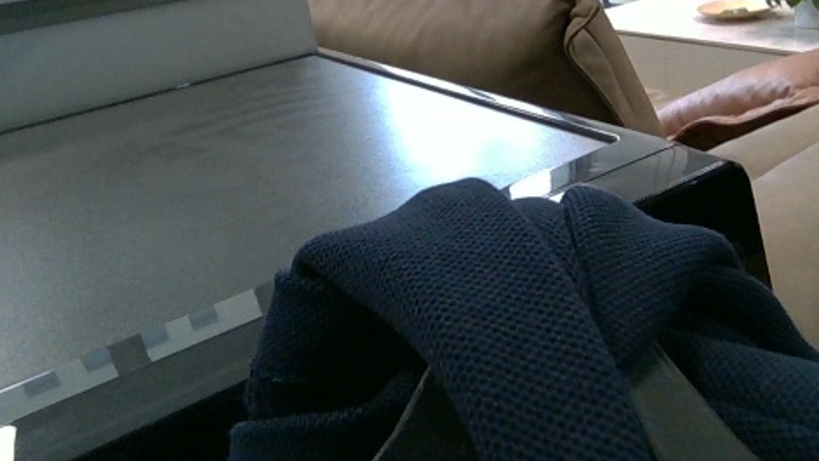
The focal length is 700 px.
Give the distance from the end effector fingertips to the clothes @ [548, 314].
3.1 centimeters

